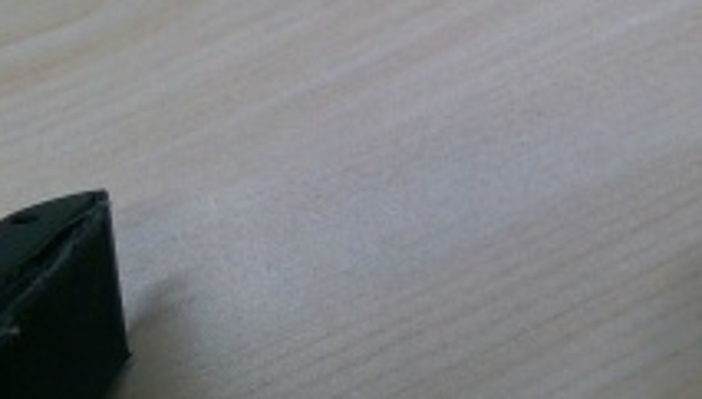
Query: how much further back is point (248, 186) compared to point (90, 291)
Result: 2.8 centimetres
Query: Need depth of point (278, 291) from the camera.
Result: 10.5 centimetres
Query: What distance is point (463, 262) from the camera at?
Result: 10.5 centimetres
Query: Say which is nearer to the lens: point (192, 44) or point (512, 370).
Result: Point (512, 370)
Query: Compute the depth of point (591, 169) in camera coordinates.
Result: 11.0 centimetres
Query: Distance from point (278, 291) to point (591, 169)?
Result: 5.1 centimetres
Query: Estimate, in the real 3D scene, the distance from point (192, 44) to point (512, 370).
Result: 7.5 centimetres
